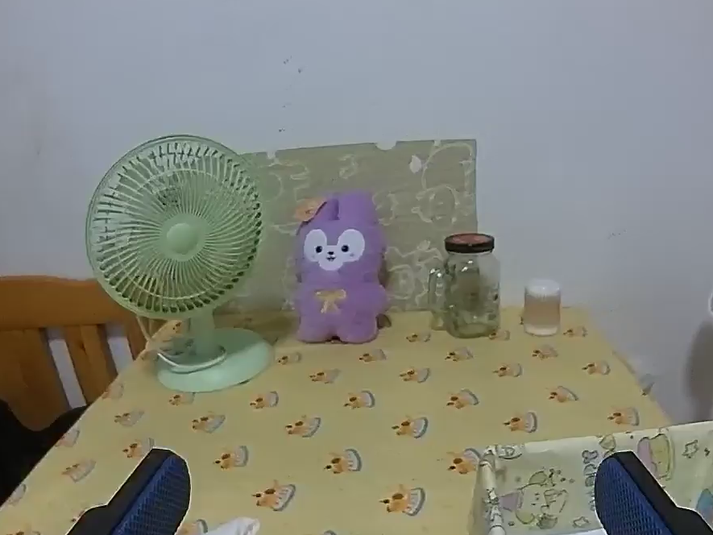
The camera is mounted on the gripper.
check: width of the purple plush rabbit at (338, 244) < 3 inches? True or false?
false

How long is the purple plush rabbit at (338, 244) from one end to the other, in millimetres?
around 221 millimetres

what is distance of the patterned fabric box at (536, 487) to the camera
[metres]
around 0.314 metres

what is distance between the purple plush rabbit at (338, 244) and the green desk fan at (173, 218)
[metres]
around 0.266 metres

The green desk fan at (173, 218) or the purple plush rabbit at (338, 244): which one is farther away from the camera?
the purple plush rabbit

